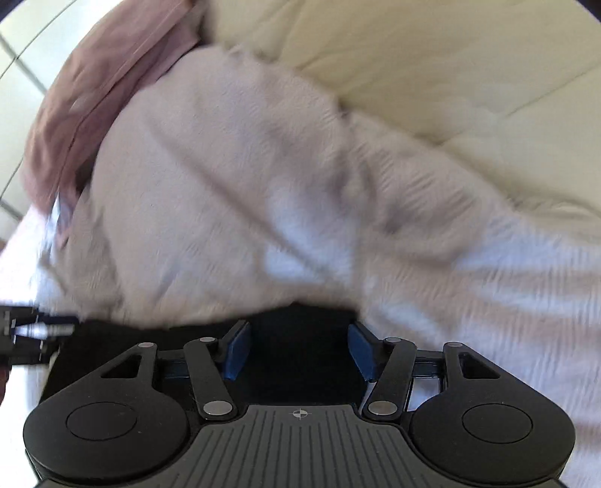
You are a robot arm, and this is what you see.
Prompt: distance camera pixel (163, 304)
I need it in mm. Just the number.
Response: 195

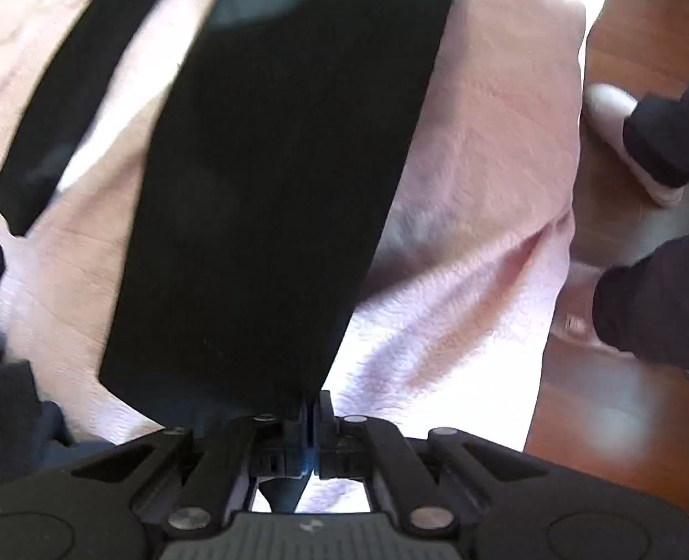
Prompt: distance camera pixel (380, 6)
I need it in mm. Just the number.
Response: 203

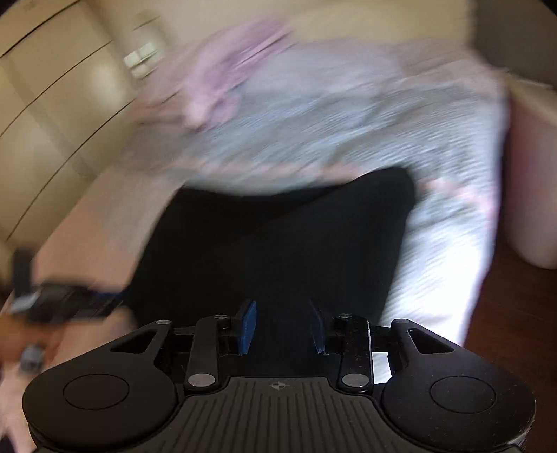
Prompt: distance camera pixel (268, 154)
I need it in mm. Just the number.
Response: 497

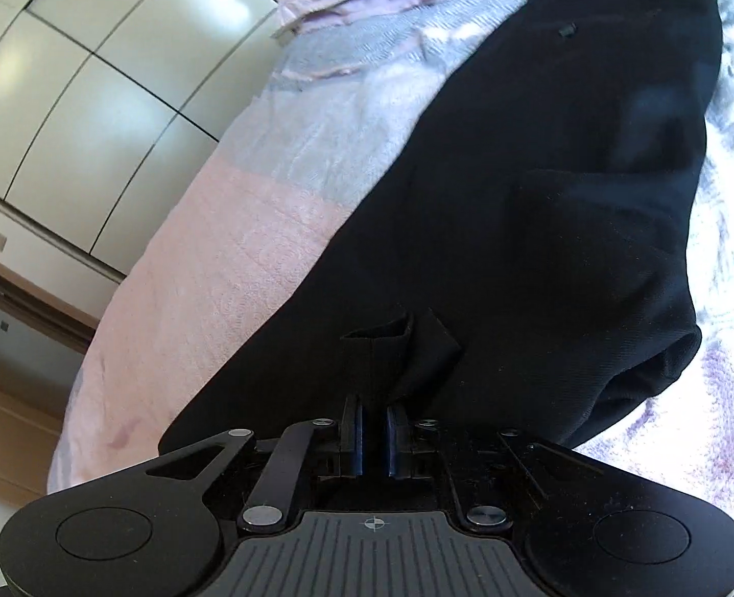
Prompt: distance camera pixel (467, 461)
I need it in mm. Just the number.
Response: 77

